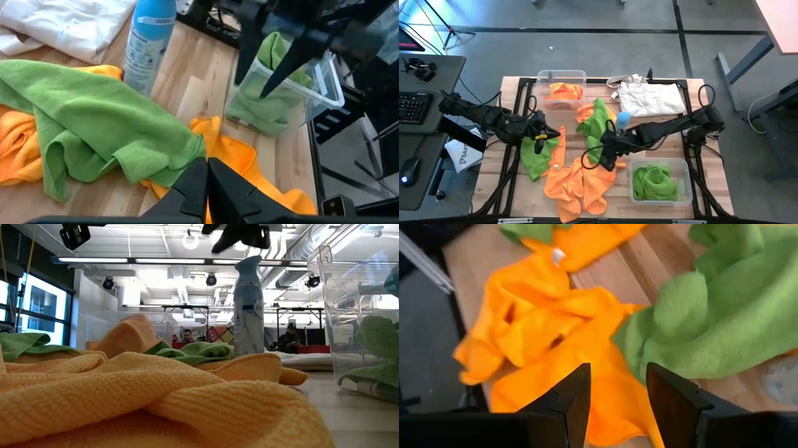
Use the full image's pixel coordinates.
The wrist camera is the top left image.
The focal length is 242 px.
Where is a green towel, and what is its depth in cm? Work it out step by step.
Pixel: (97, 118)
Edges: (43, 179), (115, 78)
Size in pixels = sqrt((115 - 43)^2 + (179 - 78)^2) = 124 px
True size: about 17.5 cm
Distance from the camera = focal length * true size / size in pixels = 242 * 17.5 / 124 = 34.2 cm
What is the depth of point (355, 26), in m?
0.218
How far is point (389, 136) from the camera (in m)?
2.329
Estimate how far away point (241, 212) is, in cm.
6.1
